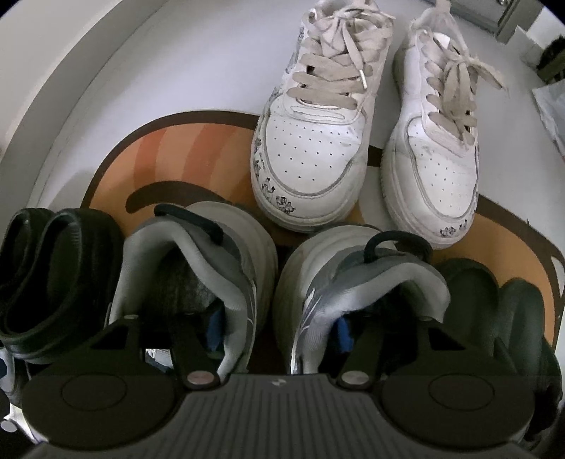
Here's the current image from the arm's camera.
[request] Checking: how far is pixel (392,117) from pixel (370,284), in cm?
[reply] 24.5 cm
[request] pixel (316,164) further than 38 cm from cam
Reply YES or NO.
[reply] NO
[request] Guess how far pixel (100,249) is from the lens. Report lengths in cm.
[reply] 18.9 cm
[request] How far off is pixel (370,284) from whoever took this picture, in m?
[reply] 0.089 m
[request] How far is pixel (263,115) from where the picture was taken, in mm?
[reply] 208 mm
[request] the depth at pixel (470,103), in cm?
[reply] 17.1 cm
